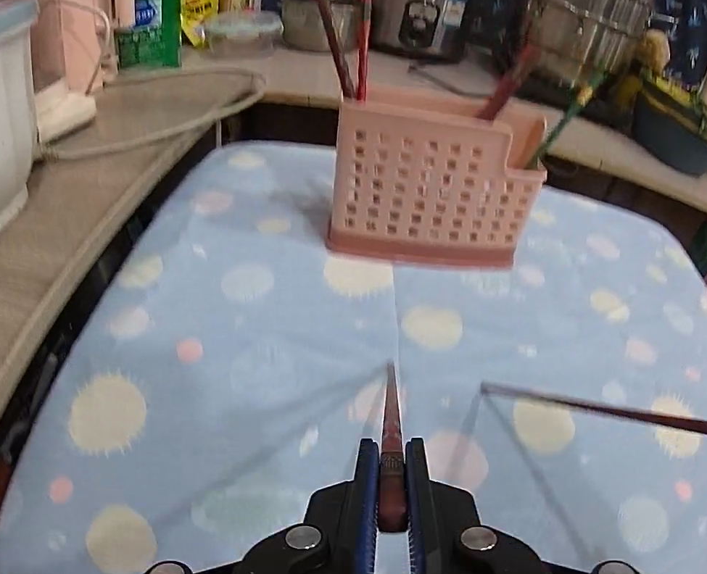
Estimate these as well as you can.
Am I right that the spot at pixel (x=614, y=509) is closer to the camera than the spot at pixel (x=695, y=333), or not? Return a boolean. -> True
Which is closer: the spot at pixel (x=620, y=388), the spot at pixel (x=285, y=510)? -> spot at pixel (x=285, y=510)
Along the viewing direction, how far away is the spot at pixel (x=484, y=107)? In centimetres, please. Digits only. -> 37.0
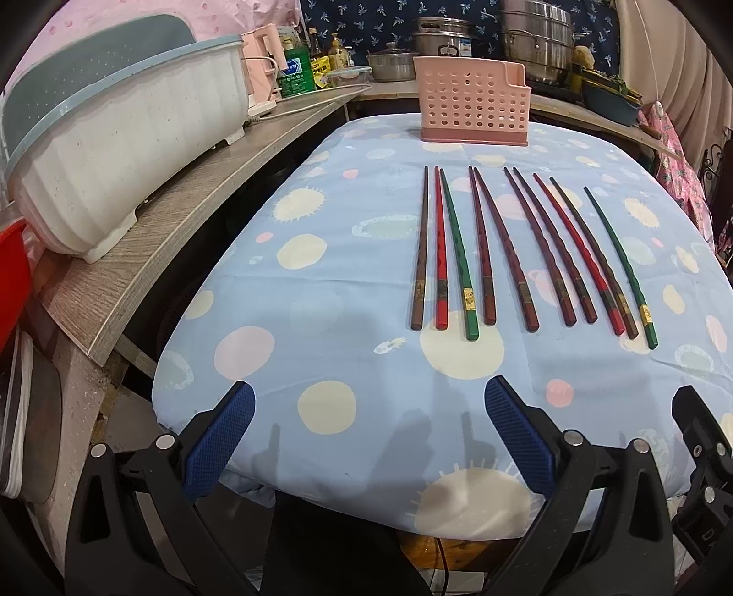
Am I right that the spot at pixel (x=254, y=419) is closer to the camera than the spot at pixel (x=444, y=311), or not? Return a boolean. -> True
Which is closer: the spot at pixel (x=544, y=234), the spot at pixel (x=182, y=424)? -> spot at pixel (x=182, y=424)
Along the viewing direction, how far away is the spot at pixel (x=147, y=210)? In centimetres, please. Digits only. -> 26.3
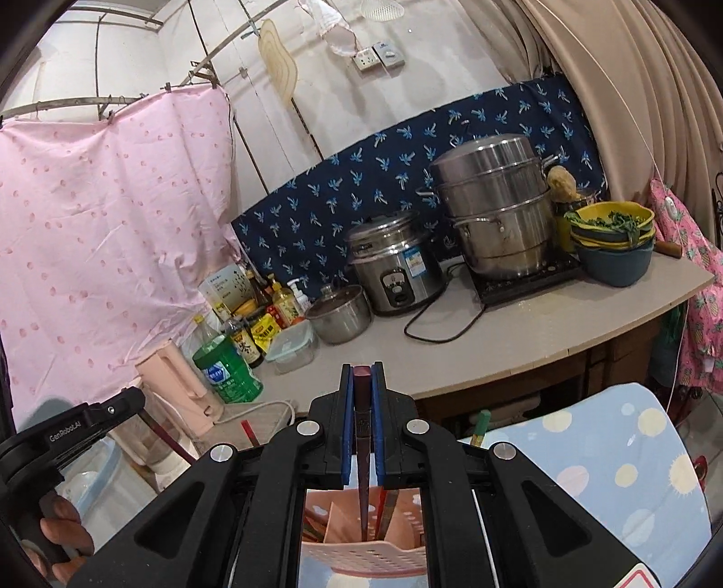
Am I right that the spot at pixel (x=372, y=95) is closer to the camera than the spot at pixel (x=578, y=297), or not? Return a boolean. -> False
Which is closer: the spot at pixel (x=589, y=292), the spot at pixel (x=187, y=299)? -> spot at pixel (x=589, y=292)
Along the viewing direction, how far away is the spot at pixel (x=323, y=182)? In centimetres, please. Digits only. -> 93.2
